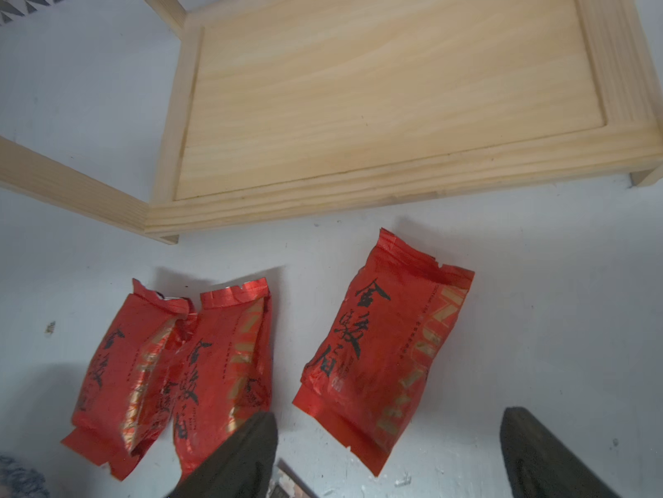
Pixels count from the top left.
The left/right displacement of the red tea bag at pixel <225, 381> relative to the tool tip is 7 centimeters left.
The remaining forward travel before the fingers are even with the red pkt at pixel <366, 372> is 3 centimeters.
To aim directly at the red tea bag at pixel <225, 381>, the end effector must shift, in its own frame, down.
